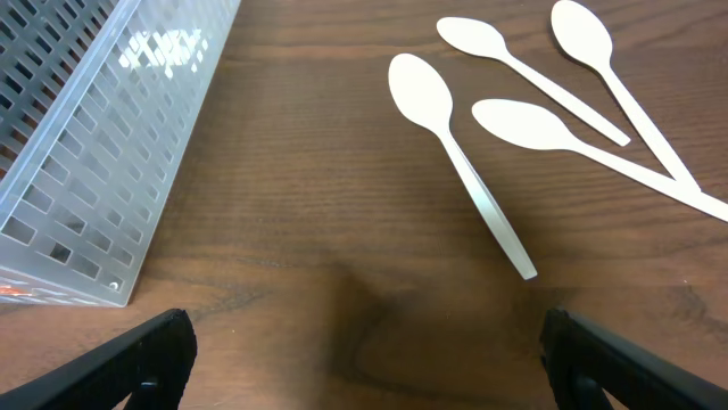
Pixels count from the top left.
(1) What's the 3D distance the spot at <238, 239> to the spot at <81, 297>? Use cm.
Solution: 7.8 centimetres
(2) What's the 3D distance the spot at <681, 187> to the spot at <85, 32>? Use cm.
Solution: 44.5 centimetres
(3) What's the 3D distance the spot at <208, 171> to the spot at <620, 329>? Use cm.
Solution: 24.5 centimetres
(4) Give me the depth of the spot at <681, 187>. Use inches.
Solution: 8.2 inches
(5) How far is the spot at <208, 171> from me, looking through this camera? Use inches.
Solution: 9.4 inches
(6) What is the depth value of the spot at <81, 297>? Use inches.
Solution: 7.0 inches
